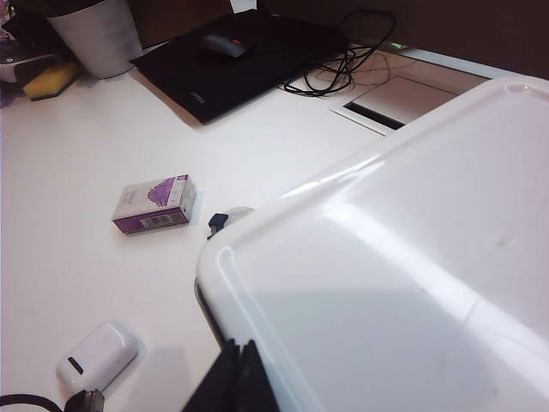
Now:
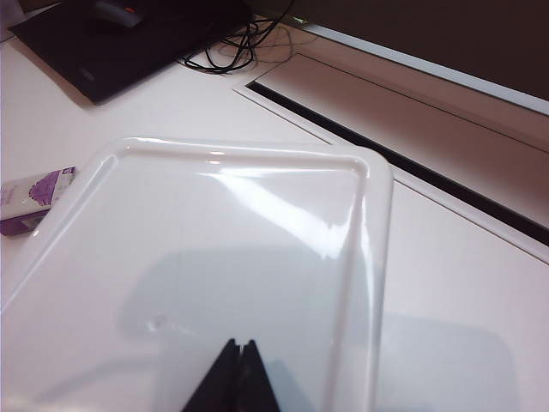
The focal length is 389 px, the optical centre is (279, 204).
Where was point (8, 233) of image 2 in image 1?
[126, 230]
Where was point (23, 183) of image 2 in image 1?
[142, 187]
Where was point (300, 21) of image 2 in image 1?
[398, 46]
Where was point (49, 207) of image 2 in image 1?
[165, 208]
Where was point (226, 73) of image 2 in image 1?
[324, 95]
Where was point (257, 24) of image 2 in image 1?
[354, 51]
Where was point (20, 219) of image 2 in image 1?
[138, 218]
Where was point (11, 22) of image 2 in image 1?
[132, 56]
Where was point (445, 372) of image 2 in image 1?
out of view
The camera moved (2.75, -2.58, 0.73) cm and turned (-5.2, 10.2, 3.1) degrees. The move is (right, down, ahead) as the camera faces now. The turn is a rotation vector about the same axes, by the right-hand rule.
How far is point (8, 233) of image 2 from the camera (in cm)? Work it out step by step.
Same point in image 1: (126, 230)
Lens distortion: small
With the camera's turn undone = (126, 230) rotated by (5.2, -10.2, -3.1) degrees = (41, 206)
Parallax in x = 41 - 8 = 33 px
Pixels from centre = 41 - 279 = -238 px
Depth = (focal length * move right - pixels from centre * move ahead) / parallax = (389 * 2.75 - (-238) * 0.73) / 33 = (1069.75 - (-173.74)) / 33 = 1243.49 / 33 = 37.7 cm
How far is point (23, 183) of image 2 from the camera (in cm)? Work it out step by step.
Same point in image 1: (142, 187)
Lens distortion: small
With the camera's turn undone = (142, 187) rotated by (5.2, -10.2, -3.1) degrees = (55, 158)
Parallax in x = 55 - 23 = 32 px
Pixels from centre = 55 - 279 = -224 px
Depth = (focal length * move right - pixels from centre * move ahead) / parallax = (389 * 2.75 - (-224) * 0.73) / 32 = (1069.75 - (-163.52)) / 32 = 1233.27 / 32 = 38.5 cm
